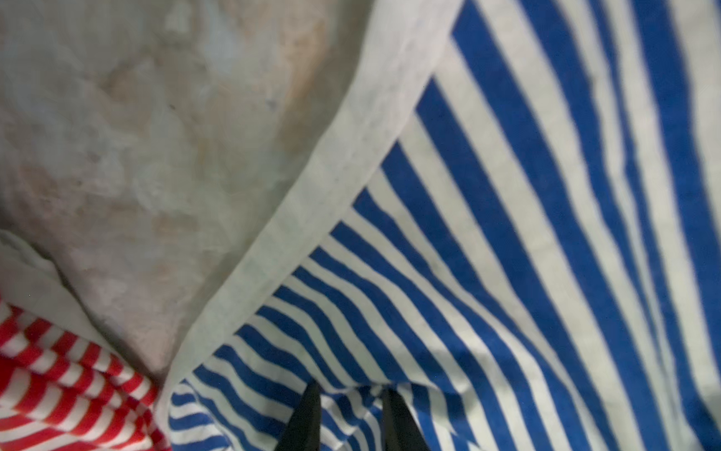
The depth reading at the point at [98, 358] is 9.8 centimetres.
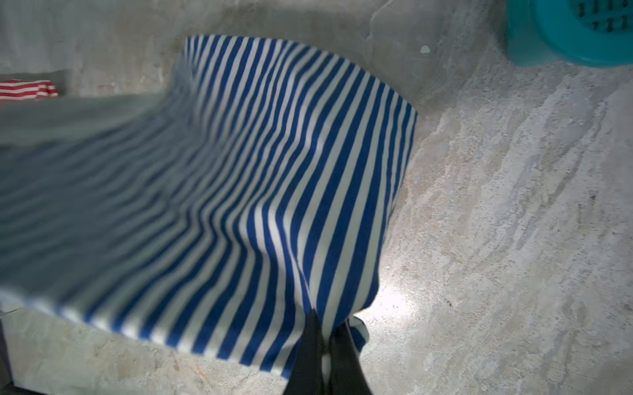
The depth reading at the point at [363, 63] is 22.8 centimetres.
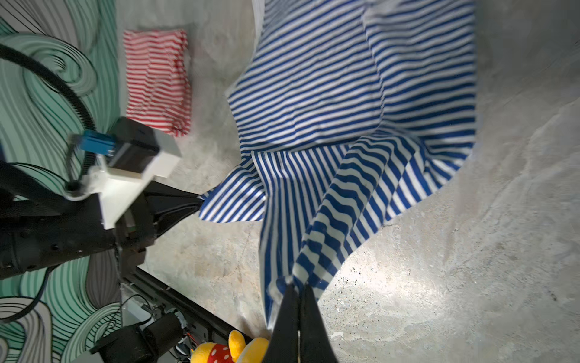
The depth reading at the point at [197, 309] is 44.1 centimetres.
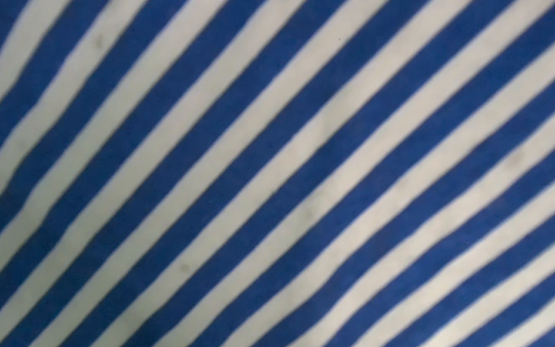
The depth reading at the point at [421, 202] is 8.3 centimetres.
